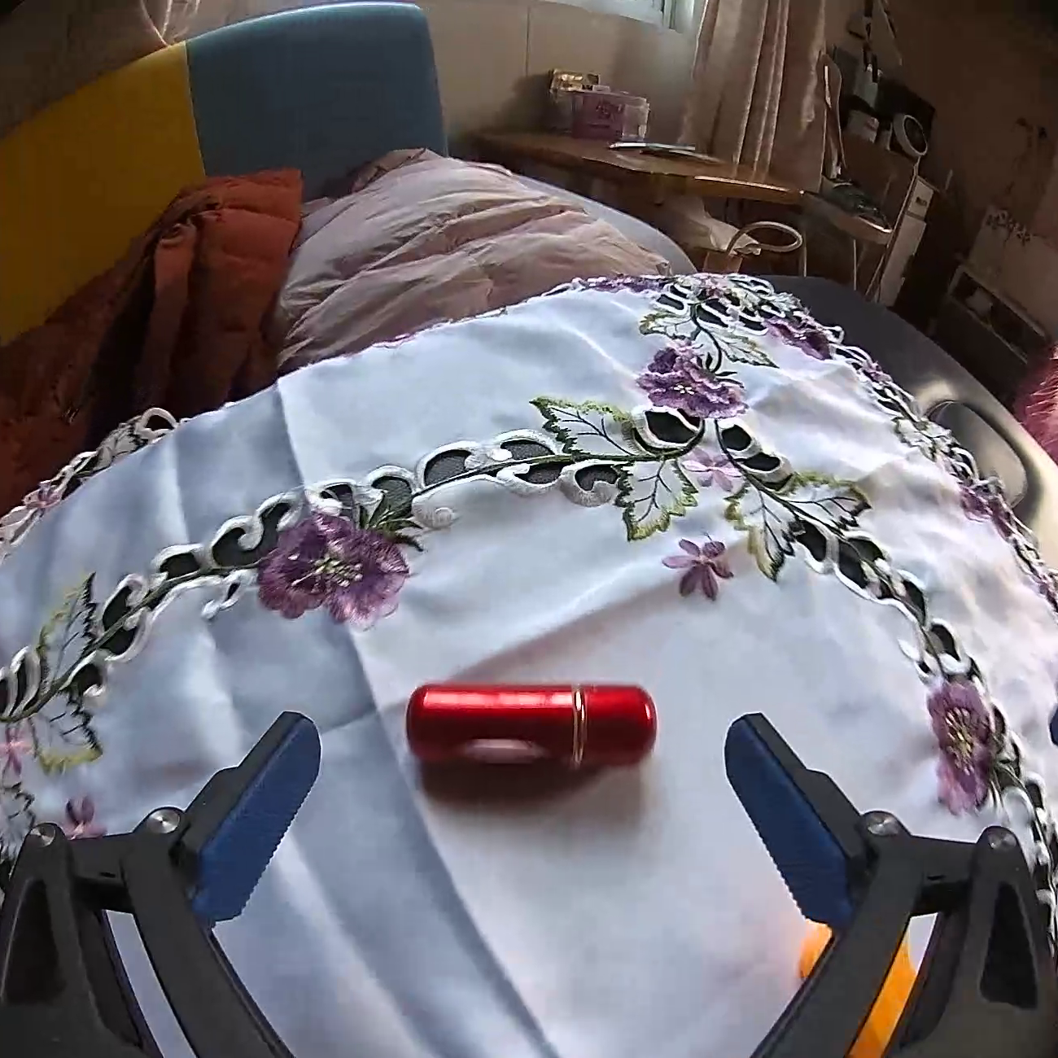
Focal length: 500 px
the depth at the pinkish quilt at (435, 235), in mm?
356 mm
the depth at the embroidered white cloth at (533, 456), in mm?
217 mm
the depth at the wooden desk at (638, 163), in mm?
585 mm
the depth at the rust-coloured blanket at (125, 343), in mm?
316 mm
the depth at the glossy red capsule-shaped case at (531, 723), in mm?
134 mm
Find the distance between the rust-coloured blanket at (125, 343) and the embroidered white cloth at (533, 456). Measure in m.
0.411 m
